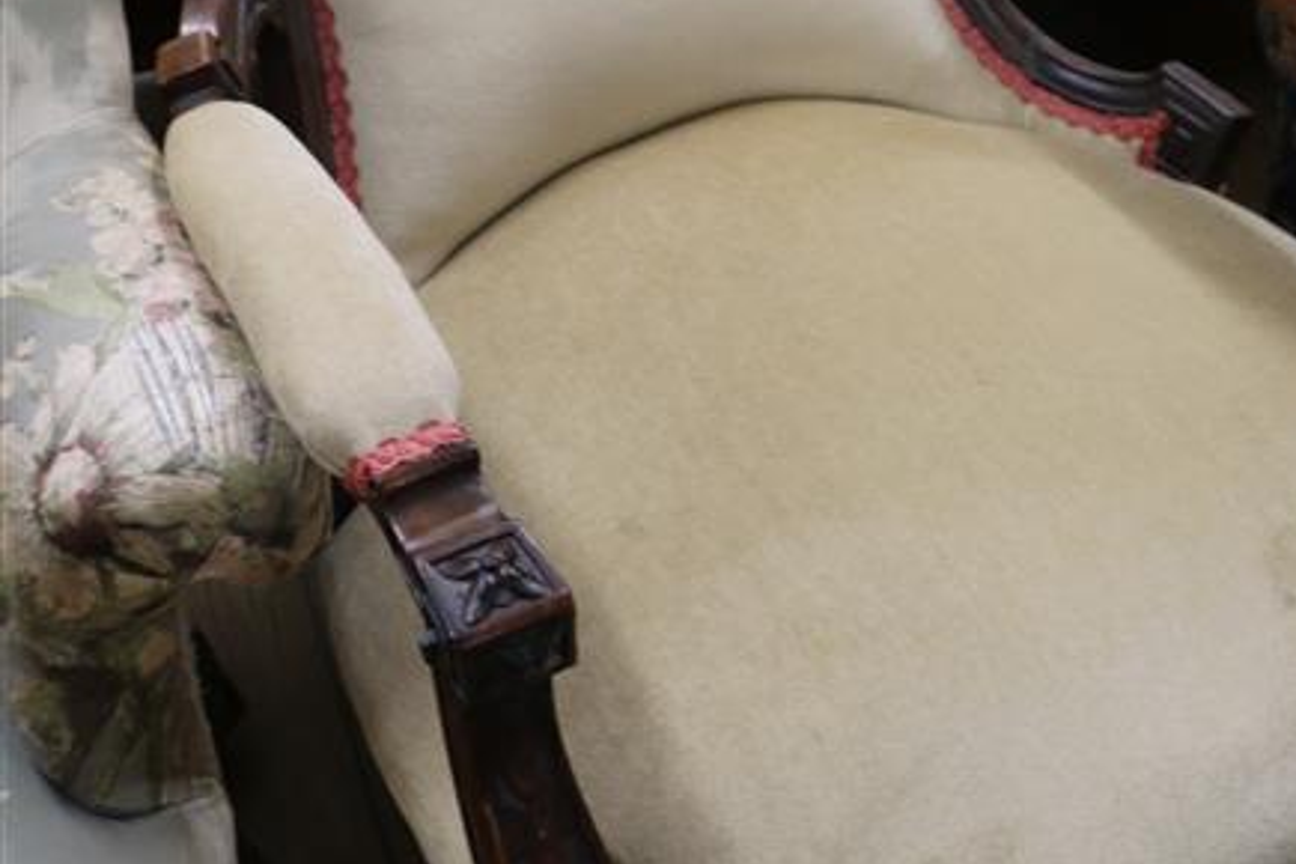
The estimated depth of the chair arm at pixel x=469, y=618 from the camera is 1.04 m.
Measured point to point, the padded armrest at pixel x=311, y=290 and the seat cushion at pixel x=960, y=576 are 0.34 m apart.
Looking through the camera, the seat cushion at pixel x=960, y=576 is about 1.21 m away.
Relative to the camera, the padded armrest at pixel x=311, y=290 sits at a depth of 1.10 m.
